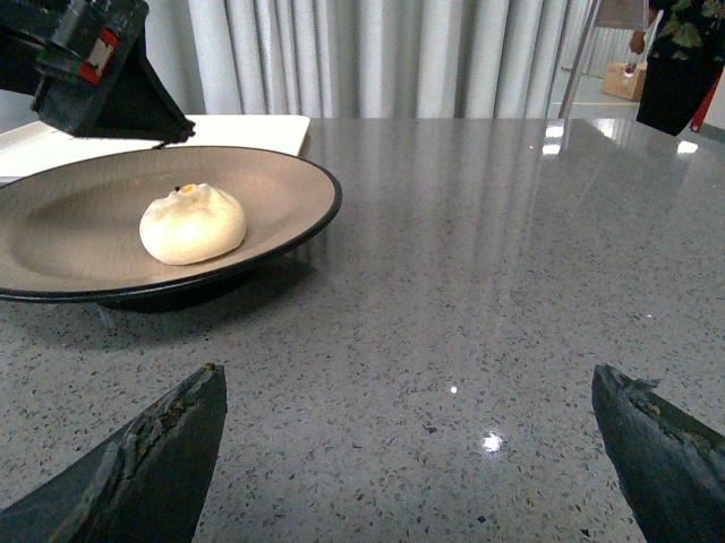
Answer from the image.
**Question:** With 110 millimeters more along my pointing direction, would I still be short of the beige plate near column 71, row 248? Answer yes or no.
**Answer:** yes

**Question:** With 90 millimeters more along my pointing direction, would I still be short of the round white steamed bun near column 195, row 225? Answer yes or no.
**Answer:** yes

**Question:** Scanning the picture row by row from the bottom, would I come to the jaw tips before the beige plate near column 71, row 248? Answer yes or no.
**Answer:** yes

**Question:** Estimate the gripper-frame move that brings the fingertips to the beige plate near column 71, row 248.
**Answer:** 19.1 centimeters to the left, 5.5 centimeters down, 17.6 centimeters forward

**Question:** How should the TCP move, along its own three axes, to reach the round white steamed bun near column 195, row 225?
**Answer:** 10.1 centimeters to the left, 3.1 centimeters down, 15.4 centimeters forward

